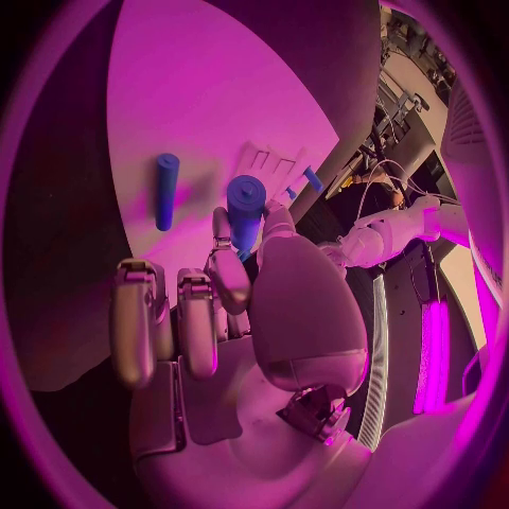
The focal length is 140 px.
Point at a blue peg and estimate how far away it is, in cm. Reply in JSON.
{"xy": [165, 189], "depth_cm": 7.8}
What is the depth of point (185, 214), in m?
0.131
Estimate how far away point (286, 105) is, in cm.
10.5
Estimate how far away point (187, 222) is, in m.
0.141
